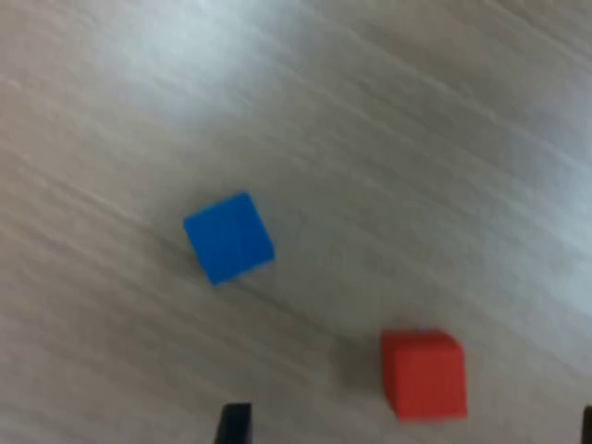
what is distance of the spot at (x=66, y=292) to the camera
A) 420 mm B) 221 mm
B
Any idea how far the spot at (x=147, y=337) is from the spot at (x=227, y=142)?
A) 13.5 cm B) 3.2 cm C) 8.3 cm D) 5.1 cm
C
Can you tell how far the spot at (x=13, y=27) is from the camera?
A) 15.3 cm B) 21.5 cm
B
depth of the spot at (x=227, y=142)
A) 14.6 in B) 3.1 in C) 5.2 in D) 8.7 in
D
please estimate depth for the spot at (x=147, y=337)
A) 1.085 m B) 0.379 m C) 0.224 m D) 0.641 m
C
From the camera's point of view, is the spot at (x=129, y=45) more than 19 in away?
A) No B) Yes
A
